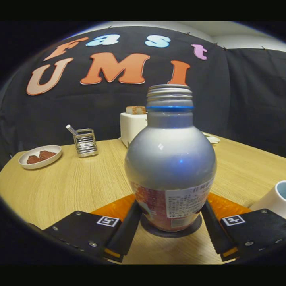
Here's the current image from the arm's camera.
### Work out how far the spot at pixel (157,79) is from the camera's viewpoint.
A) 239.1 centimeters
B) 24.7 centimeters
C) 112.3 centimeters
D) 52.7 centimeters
D

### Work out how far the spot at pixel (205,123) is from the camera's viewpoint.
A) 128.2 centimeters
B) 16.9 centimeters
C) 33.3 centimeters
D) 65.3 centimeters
D

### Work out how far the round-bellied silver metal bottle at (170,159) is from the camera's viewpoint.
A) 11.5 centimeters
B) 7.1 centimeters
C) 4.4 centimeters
B

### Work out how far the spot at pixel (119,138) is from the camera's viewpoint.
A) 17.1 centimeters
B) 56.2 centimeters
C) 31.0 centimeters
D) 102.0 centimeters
B

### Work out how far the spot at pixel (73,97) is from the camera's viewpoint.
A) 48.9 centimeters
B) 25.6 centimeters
A

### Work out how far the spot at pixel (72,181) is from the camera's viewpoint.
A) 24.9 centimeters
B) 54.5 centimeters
A

